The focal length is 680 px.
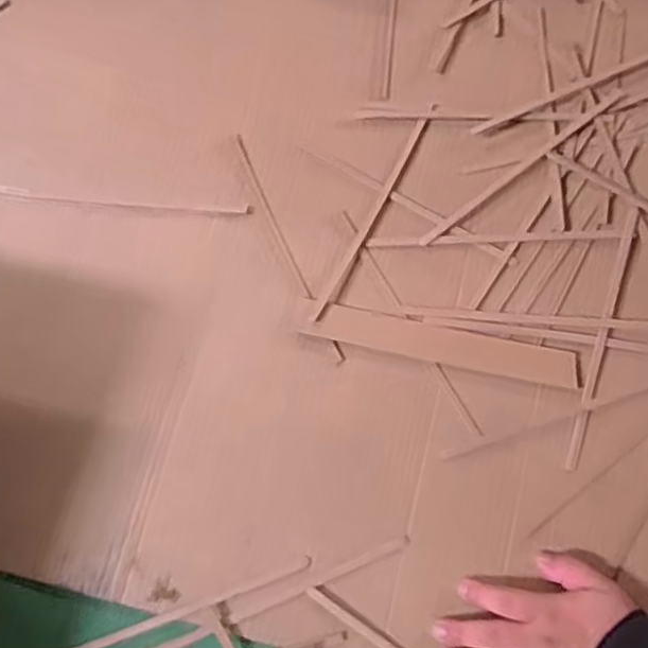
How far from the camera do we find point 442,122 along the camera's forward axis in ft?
2.07

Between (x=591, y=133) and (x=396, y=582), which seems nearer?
(x=396, y=582)

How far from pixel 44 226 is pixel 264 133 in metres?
0.22

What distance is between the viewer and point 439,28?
652 millimetres

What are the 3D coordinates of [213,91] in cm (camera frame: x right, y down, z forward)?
(-10.5, -22.2, 65.2)

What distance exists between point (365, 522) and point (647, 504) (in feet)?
0.75

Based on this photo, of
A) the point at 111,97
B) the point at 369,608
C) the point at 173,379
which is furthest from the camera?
the point at 111,97

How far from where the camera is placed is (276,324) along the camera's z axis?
1.928 ft

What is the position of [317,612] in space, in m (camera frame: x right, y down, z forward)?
(-0.005, 0.224, 0.527)

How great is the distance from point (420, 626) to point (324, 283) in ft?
0.95

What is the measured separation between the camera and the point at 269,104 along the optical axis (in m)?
0.64

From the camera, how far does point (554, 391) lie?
0.56 m

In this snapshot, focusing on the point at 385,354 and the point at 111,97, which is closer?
the point at 385,354

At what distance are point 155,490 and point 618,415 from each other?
1.277 feet

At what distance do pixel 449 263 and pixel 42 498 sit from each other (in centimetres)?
39.9

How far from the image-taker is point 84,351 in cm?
59.8

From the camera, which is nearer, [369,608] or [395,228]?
[369,608]

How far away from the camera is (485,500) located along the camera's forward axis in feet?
1.80

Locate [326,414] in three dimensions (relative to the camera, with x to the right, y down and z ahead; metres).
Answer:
(0.002, 0.076, 0.572)

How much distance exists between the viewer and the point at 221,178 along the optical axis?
628mm

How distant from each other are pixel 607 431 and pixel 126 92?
21.08 inches

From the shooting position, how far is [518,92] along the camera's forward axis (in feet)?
2.09

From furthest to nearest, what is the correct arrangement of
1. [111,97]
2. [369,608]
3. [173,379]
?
[111,97] → [173,379] → [369,608]
